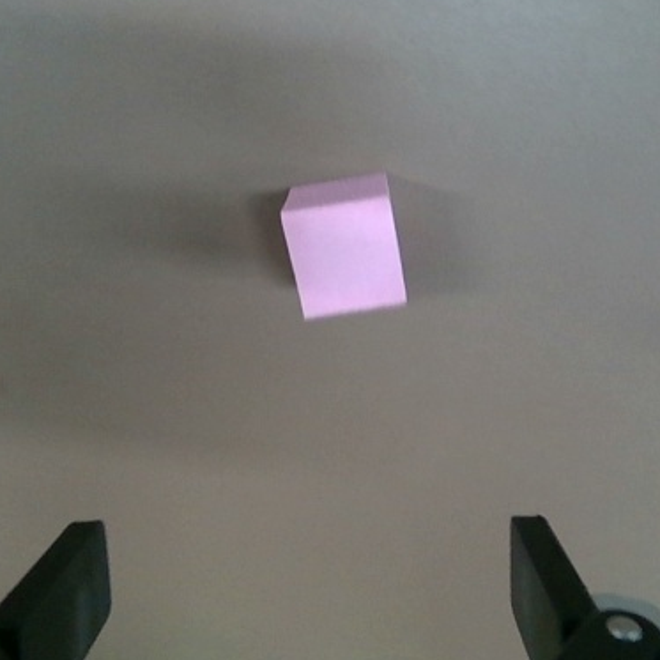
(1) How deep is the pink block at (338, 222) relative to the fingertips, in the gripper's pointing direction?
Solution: 215 mm ahead.
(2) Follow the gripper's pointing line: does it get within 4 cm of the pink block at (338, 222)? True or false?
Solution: False
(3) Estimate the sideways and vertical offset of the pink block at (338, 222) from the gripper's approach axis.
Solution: The gripper should go 3 mm right and 65 mm up.
